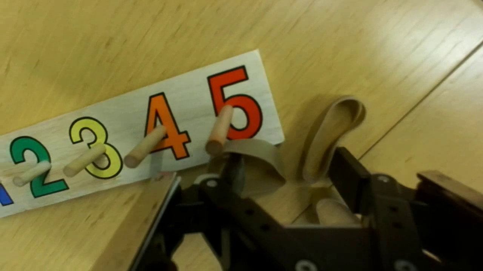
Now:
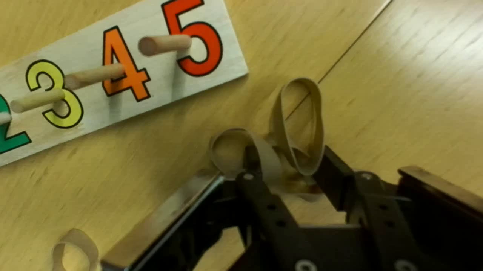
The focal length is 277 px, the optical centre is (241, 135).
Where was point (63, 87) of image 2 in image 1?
[105, 142]
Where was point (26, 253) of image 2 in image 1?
out of view
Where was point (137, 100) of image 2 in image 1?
[176, 158]
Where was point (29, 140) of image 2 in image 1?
[66, 187]
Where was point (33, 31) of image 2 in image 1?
[77, 87]
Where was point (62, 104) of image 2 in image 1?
[102, 157]
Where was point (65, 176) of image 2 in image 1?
[96, 217]
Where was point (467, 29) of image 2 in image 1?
out of view
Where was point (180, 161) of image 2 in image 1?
hidden
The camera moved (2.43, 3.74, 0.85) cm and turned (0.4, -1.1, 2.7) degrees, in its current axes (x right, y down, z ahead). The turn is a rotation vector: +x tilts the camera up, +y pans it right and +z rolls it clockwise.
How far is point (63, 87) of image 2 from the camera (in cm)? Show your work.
Match in image 1: (105, 142)
Lens distortion: small
Corrected for the turn = (105, 142) rotated by (-0.4, 1.1, -2.7) degrees = (112, 150)
Disparity in y = 150 − 87 = 63 px
Pixels from centre = 150 − 135 = 15 px
Depth = (focal length × move down − pixels from centre × move ahead) / disparity = (277 × 3.74 − 15 × 0.85) / 63 = (1035.98 − 12.75) / 63 = 1023.23 / 63 = 16.2 cm
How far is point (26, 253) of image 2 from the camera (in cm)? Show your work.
Match in image 1: out of view, so can't triangulate
Depth by eye ≈ 22.1 cm
